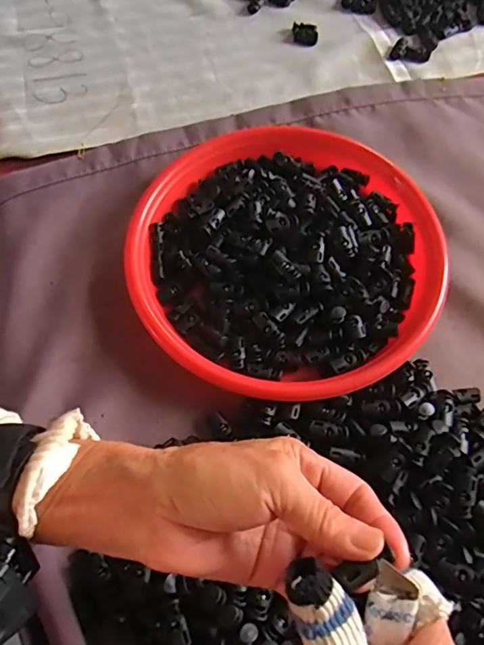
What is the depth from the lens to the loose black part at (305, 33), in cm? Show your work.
Opposite edges: (292, 34), (318, 34)
True size across the view ≈ 3.0 cm
Size in the image = 318 - 292 = 26 px
Focal length ≈ 490 px
Distance = focal length × true size / size in the image = 490 × 3.0 / 26 = 56.5 cm
